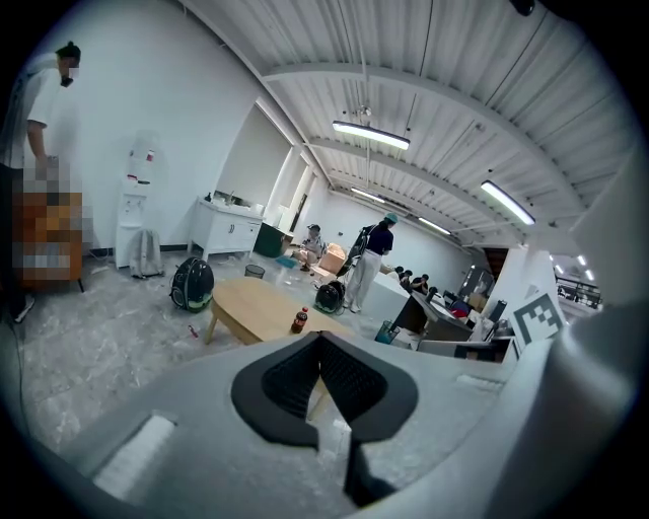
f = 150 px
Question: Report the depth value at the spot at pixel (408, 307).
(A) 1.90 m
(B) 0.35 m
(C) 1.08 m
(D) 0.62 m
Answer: A

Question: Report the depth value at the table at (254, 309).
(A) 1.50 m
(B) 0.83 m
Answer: B

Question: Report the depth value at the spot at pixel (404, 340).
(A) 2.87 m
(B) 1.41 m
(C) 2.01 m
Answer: C

